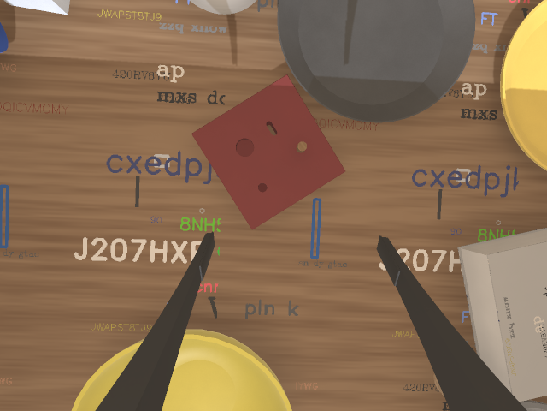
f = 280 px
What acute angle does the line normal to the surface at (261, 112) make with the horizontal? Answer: About 90 deg
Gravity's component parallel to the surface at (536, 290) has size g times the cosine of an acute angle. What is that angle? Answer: About 90 deg
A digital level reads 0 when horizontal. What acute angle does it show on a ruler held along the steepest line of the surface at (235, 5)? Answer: About 80 deg
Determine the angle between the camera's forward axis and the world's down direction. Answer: About 3 deg
